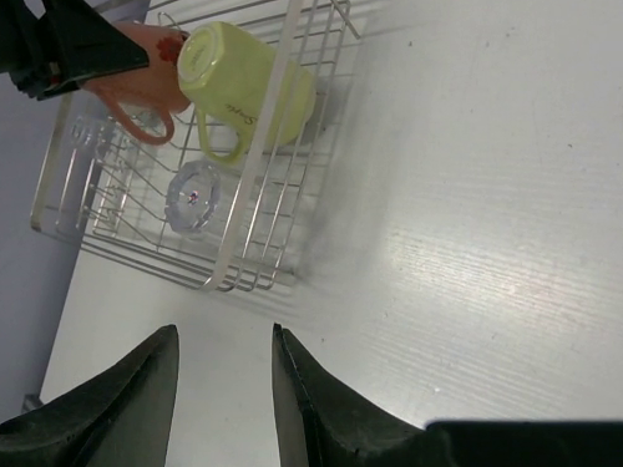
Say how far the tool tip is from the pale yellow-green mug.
Measured at the fingertips, my distance to the pale yellow-green mug is 308 millimeters.
